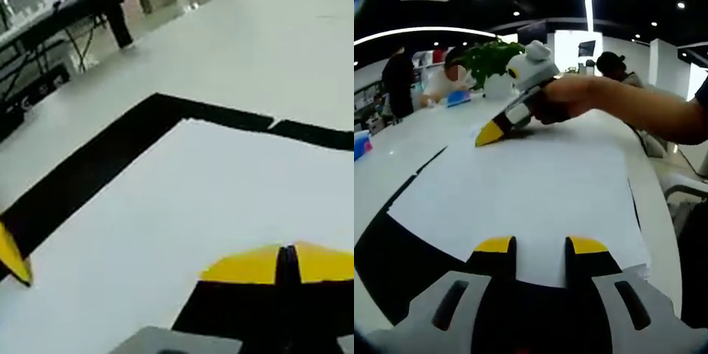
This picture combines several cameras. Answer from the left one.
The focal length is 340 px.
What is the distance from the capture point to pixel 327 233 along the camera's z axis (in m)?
0.132

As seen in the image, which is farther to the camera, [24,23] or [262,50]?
[24,23]

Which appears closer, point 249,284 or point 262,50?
point 249,284

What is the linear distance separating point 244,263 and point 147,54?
0.501m

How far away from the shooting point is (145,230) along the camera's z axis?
0.195 meters

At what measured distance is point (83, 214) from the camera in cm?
24.2

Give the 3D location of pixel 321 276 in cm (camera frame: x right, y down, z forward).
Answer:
(3.7, 2.9, 8.4)

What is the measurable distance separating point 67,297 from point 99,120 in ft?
0.789

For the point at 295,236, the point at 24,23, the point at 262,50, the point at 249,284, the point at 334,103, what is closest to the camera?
the point at 249,284

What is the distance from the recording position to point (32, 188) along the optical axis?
0.325 metres

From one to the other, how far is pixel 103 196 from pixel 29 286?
0.289 feet

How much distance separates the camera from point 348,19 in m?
0.301

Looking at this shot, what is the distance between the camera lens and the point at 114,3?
2.125 ft

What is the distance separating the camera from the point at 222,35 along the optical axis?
44.1 cm

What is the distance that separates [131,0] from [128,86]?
19.086 ft

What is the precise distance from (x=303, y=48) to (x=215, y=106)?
0.364 ft

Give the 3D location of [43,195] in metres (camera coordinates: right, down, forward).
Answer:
(-0.127, 0.022, 0.301)

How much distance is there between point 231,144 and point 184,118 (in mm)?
78

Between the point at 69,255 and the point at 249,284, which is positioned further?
the point at 69,255

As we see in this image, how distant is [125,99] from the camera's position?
40.1 cm

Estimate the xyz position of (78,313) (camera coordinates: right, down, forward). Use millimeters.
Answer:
(-58, 75, 169)

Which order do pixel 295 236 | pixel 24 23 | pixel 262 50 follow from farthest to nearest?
pixel 24 23
pixel 262 50
pixel 295 236

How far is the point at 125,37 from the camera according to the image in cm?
70.2
